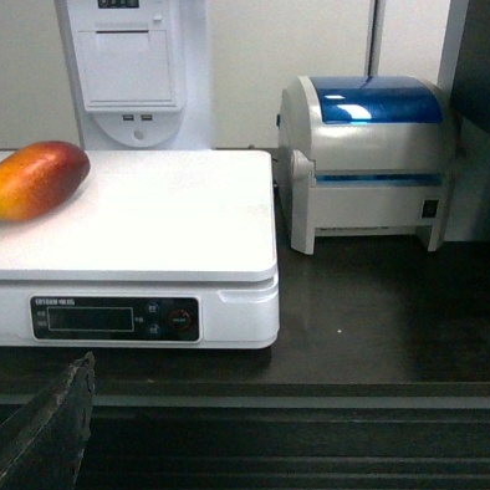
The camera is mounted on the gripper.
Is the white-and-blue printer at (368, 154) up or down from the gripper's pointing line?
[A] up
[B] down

B

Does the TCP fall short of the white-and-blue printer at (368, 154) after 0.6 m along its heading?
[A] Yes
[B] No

B

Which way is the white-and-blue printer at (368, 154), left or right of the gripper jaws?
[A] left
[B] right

B

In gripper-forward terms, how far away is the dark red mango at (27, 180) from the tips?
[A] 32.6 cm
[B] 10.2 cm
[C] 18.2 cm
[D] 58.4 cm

A

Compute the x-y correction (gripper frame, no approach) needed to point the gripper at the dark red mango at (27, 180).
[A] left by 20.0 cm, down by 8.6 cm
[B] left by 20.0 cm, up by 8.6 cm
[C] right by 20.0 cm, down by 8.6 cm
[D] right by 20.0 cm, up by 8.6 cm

A

